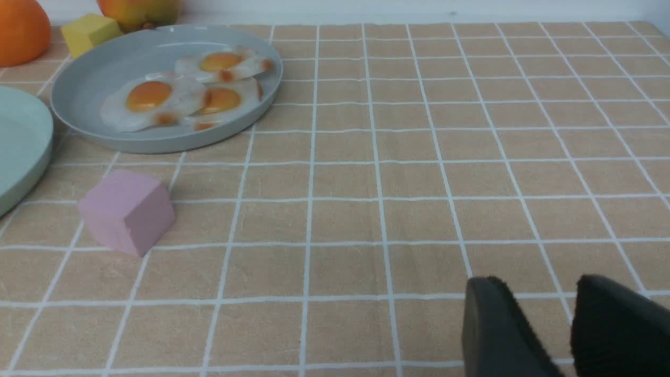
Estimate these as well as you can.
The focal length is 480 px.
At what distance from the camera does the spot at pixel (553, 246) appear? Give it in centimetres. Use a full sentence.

The spot at pixel (553, 246) appears at a camera distance of 29 centimetres.

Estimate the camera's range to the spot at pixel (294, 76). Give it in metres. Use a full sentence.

The camera sees the spot at pixel (294, 76) at a depth of 0.45 metres.

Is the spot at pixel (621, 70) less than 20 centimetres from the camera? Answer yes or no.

no

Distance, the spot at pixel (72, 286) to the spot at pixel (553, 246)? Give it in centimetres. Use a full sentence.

In the real scene, the spot at pixel (72, 286) and the spot at pixel (553, 246) are separated by 28 centimetres, point to point.

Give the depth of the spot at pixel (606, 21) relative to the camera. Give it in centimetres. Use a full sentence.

The distance from the camera to the spot at pixel (606, 21) is 53 centimetres.

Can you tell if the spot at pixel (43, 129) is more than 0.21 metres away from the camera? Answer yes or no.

yes

